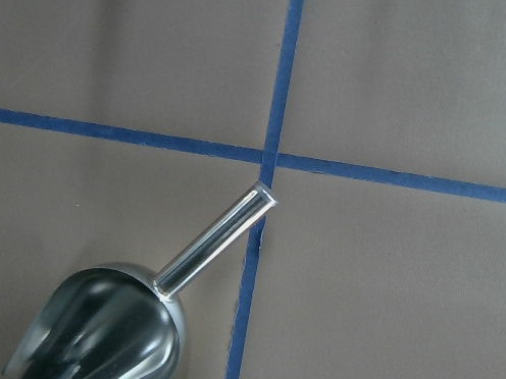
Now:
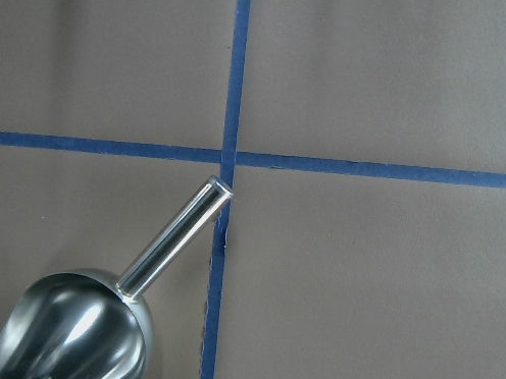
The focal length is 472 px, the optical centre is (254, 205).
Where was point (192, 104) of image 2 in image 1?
[236, 100]
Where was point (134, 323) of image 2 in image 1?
[167, 320]
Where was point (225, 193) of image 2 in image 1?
[271, 200]
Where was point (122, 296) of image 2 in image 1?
[159, 294]
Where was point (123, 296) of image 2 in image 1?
[160, 295]
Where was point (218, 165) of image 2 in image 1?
[259, 165]
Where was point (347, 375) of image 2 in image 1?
out of view
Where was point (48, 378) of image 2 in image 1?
[78, 365]
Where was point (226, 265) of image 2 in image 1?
[260, 266]
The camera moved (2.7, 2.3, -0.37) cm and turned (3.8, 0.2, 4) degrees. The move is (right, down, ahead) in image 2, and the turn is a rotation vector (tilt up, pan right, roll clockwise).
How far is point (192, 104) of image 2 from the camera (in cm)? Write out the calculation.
Match in image 1: (236, 100)
Lens distortion: small
Corrected for the turn = (236, 100) rotated by (-3.8, -0.2, -4) degrees = (228, 134)
Parallax in x = 228 − 192 = 36 px
Pixels from centre = 228 − 254 = -26 px
Depth = (focal length × move right − pixels from centre × move ahead) / parallax = (472 × 2.7 − (-26) × (-0.37)) / 36 = (1274.4 − 9.62) / 36 = 1264.78 / 36 = 35.1 cm
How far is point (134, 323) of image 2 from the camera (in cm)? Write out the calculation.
Match in image 1: (167, 320)
Lens distortion: small
Corrected for the turn = (167, 320) rotated by (-3.8, -0.2, -4) degrees = (173, 360)
Parallax in x = 173 − 134 = 39 px
Pixels from centre = 173 − 254 = -81 px
Depth = (focal length × move right − pixels from centre × move ahead) / parallax = (472 × 2.7 − (-81) × (-0.37)) / 39 = (1274.4 − 29.97) / 39 = 1244.43 / 39 = 31.9 cm
